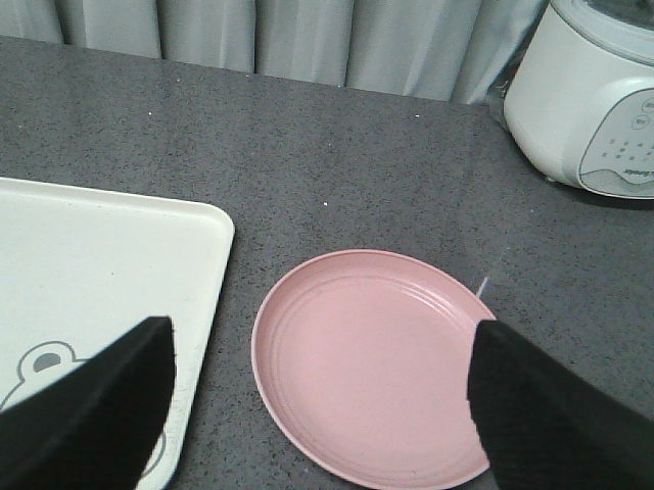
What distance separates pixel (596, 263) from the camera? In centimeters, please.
51.8
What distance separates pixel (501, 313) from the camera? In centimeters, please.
44.9
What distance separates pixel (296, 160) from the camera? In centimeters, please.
57.4
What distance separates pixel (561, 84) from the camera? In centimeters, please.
54.7
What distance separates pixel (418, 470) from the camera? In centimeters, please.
32.5
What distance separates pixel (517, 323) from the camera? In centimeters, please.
44.4
